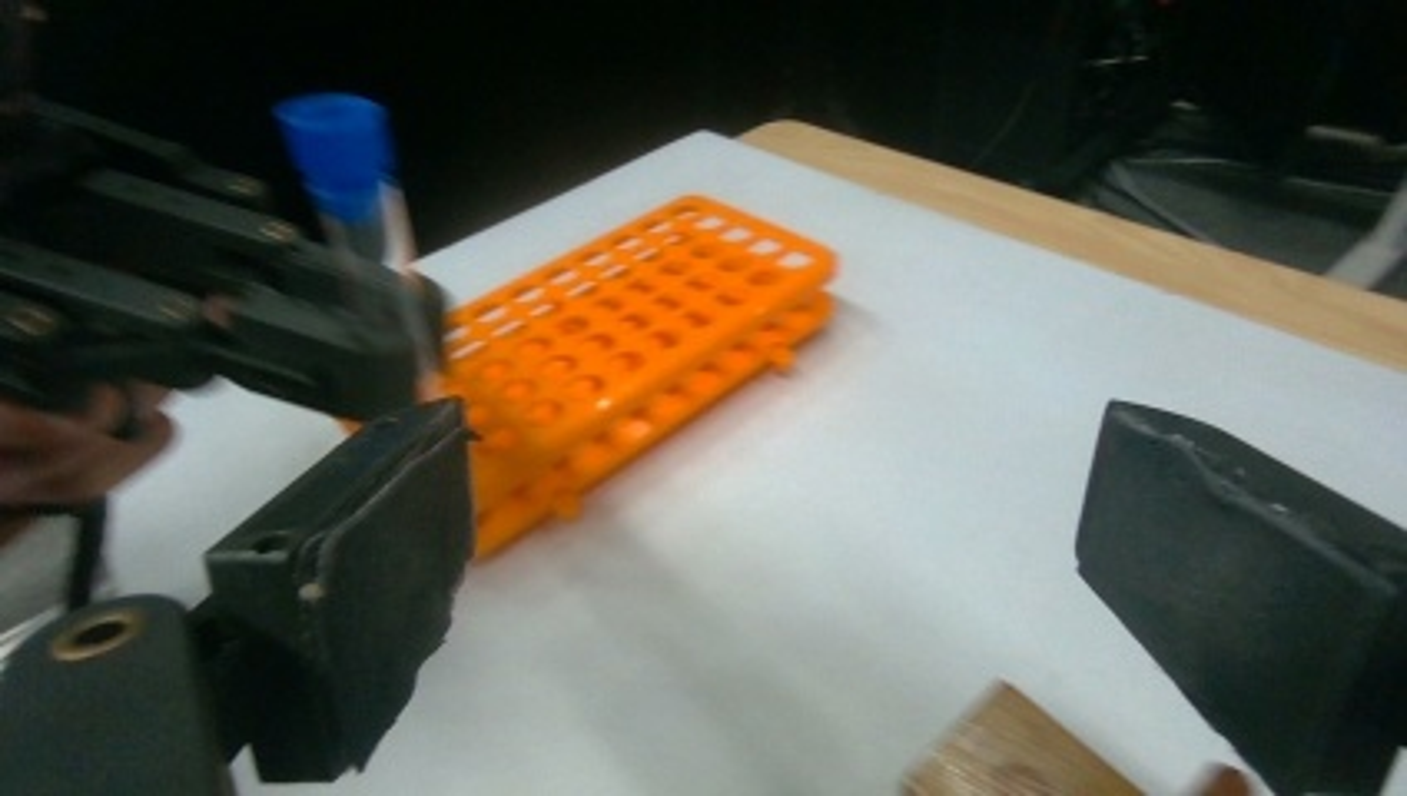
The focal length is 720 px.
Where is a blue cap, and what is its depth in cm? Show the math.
Position in the image: (333, 124)
Opposite edges: (299, 169), (386, 136)
Apparent span = sqrt((386 - 299)**2 + (169 - 136)**2) = 93 px
True span ~ 1.6 cm
Depth = focal length * true span / apparent span = 720 * 1.6 / 93 = 12.4 cm
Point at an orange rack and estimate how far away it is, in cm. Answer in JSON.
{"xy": [622, 336], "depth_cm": 34.3}
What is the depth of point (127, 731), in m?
0.048
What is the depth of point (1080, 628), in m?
0.260
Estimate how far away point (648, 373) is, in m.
0.322
